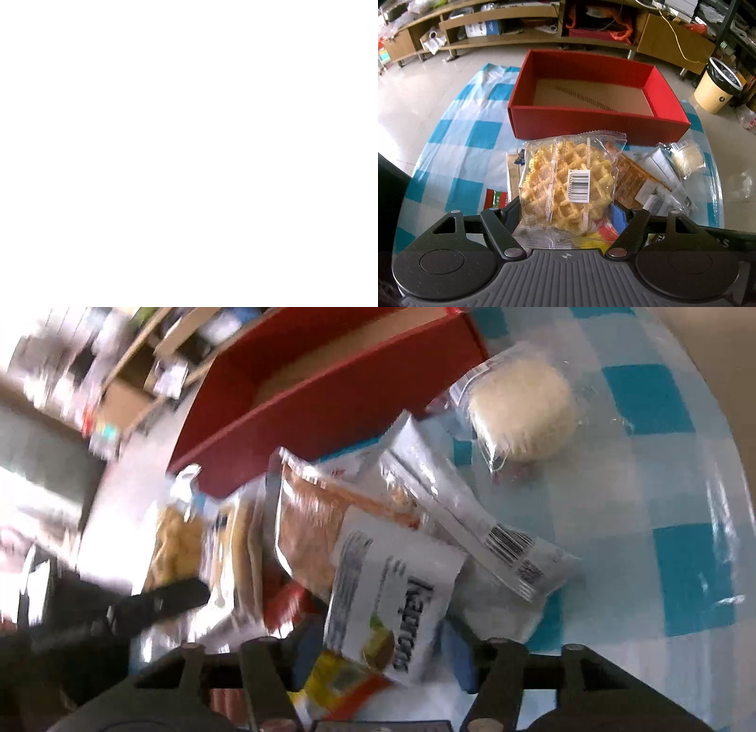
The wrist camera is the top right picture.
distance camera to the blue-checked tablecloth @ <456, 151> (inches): 10.0
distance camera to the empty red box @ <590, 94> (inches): 13.5
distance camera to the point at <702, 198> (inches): 9.9
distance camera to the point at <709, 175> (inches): 10.9
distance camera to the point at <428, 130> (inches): 23.5
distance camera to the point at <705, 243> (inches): 2.1
